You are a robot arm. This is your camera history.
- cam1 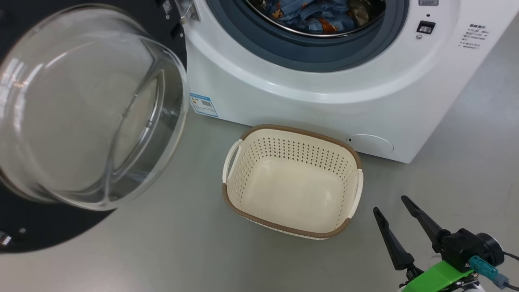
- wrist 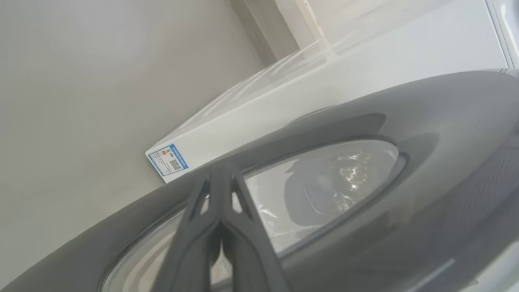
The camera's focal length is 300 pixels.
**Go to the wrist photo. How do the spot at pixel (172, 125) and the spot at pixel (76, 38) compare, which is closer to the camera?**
spot at pixel (76, 38)

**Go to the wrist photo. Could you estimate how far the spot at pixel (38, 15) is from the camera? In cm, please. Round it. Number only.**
57

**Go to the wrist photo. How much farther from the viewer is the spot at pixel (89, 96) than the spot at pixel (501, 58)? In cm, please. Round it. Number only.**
29

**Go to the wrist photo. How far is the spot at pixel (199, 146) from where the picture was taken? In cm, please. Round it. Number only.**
61

